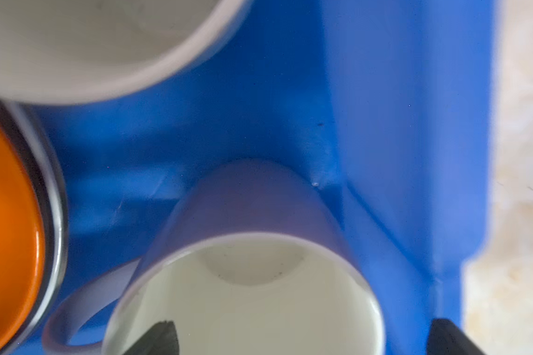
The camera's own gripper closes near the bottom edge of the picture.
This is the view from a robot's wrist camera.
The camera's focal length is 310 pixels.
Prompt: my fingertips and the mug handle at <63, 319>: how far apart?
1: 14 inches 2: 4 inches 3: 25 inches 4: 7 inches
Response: 2

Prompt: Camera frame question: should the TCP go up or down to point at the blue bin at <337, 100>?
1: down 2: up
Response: 2

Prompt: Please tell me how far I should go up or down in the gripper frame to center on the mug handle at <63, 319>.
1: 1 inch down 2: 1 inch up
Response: 1

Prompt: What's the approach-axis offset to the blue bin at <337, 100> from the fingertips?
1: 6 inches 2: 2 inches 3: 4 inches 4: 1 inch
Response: 3

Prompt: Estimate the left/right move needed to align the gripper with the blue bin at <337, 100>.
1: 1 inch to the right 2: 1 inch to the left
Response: 1

